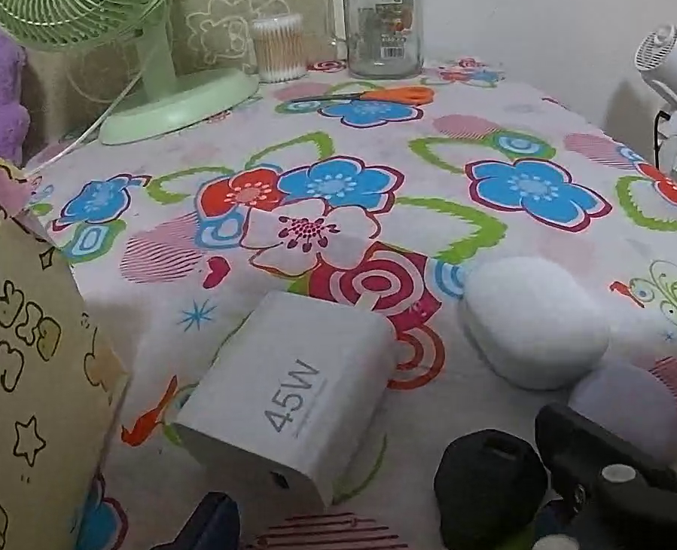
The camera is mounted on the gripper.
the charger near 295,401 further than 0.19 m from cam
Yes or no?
no
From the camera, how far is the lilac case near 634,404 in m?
0.117 m
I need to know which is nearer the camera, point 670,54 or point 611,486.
point 611,486
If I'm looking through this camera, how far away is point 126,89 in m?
0.414 m
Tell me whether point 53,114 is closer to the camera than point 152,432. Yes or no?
no
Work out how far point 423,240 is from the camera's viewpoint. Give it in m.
0.209 m
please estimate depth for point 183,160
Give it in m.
0.329 m
